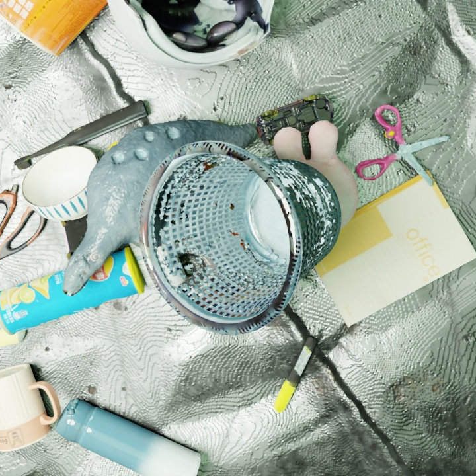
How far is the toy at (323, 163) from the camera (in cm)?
84.7
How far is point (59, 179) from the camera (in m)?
0.836
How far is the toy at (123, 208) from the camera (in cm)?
81.3
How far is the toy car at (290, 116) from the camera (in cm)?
85.5
